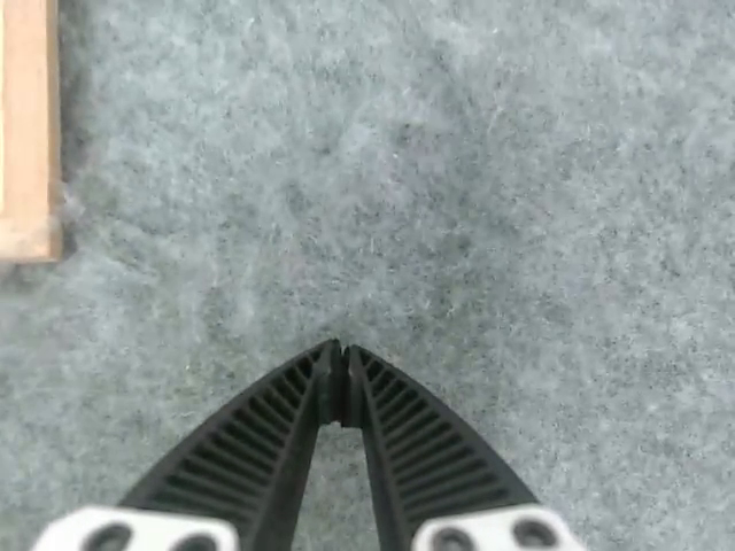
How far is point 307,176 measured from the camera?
6.02 inches

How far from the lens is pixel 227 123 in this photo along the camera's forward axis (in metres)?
0.15

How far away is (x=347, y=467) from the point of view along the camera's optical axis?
0.462 ft

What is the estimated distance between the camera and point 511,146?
0.17 meters

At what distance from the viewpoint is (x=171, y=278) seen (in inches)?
5.48

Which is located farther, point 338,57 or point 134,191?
point 338,57

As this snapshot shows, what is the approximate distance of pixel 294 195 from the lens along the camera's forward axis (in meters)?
0.15

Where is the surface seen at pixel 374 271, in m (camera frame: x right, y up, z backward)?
(-0.001, 0.001, -0.153)

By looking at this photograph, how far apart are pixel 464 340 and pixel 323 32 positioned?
0.10 meters

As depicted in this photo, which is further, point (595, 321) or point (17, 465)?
point (595, 321)

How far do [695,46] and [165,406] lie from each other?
22.4 centimetres

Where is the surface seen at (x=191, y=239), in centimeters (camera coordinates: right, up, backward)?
(-5.1, 1.0, -14.2)

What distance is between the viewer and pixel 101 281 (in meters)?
0.14

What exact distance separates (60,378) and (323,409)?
0.07 metres

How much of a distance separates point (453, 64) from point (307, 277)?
0.09 m

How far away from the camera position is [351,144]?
158 millimetres

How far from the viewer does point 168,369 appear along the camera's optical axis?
5.32 inches

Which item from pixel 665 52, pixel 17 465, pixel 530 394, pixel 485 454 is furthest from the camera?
pixel 665 52

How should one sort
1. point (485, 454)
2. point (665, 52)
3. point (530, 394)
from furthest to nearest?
point (665, 52) → point (530, 394) → point (485, 454)

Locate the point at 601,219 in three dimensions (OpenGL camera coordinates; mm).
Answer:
(76, 19, -176)

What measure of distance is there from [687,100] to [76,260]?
0.693 ft

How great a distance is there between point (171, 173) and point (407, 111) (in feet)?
0.24

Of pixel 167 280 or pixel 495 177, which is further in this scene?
pixel 495 177
